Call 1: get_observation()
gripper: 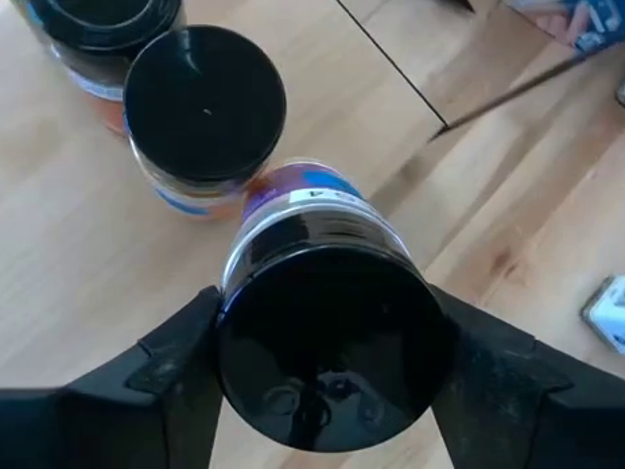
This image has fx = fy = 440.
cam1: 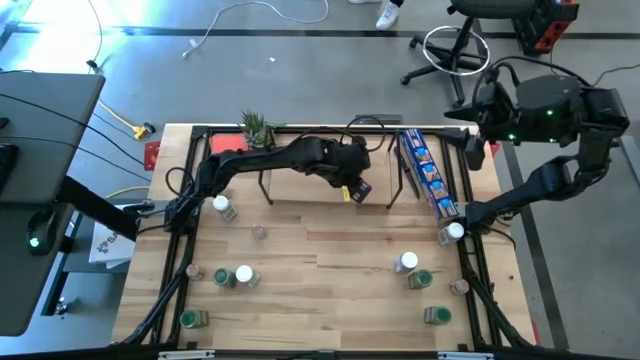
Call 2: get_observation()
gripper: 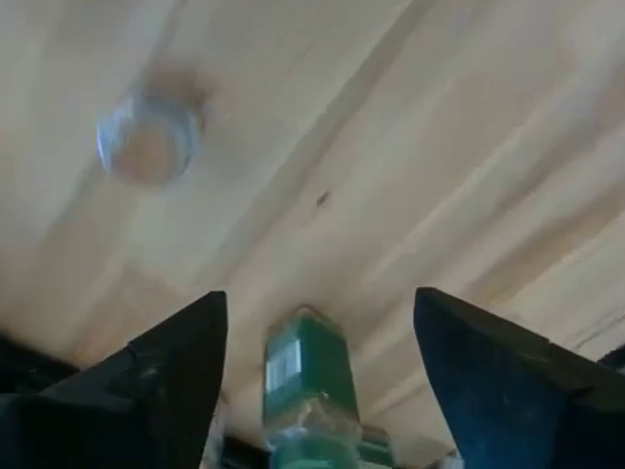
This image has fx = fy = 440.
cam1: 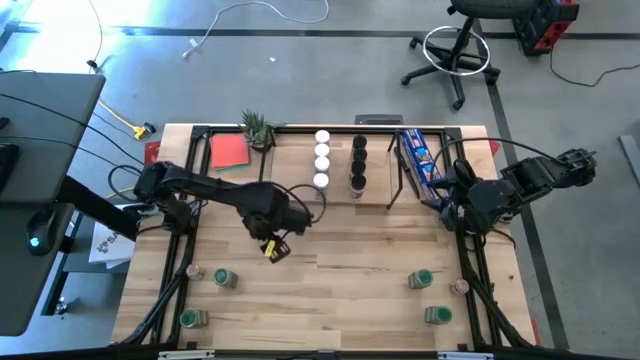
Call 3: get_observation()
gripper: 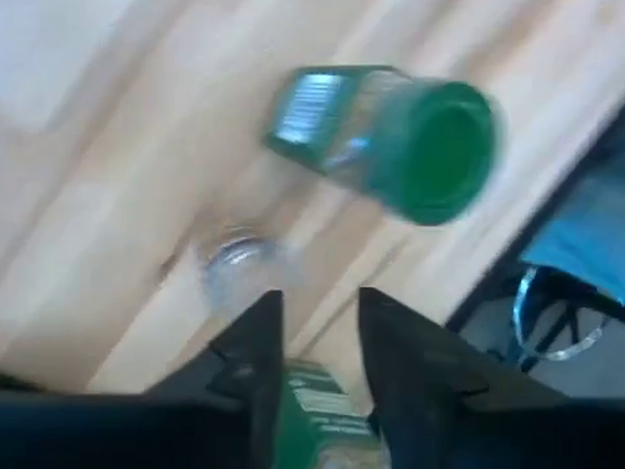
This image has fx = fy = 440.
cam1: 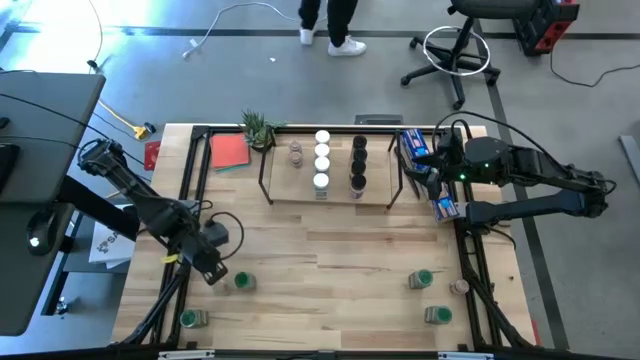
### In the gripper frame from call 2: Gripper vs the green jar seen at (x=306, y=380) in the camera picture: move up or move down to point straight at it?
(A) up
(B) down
B

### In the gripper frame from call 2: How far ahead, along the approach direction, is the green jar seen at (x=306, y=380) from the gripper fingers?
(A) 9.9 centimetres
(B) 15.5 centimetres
A

